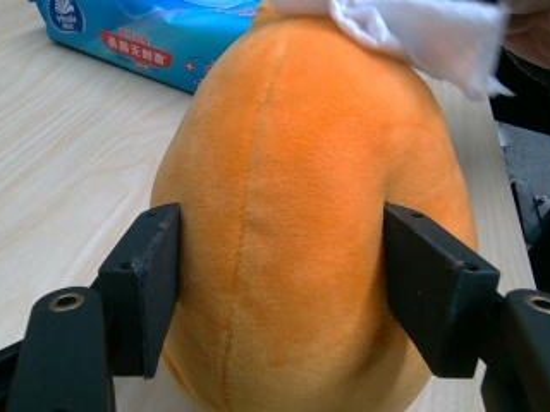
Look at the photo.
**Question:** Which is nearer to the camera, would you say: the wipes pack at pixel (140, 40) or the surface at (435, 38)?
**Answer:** the surface at (435, 38)

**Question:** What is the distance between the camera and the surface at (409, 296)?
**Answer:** 8.4 centimetres

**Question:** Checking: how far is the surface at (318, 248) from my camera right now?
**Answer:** 8.4 centimetres

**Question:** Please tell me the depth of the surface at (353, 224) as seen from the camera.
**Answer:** 8.6 centimetres

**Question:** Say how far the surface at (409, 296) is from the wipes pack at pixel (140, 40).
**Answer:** 25.1 centimetres

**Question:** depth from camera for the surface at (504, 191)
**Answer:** 27.0 centimetres

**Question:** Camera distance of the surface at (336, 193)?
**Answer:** 8.5 centimetres

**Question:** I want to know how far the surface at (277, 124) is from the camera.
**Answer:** 8.6 centimetres

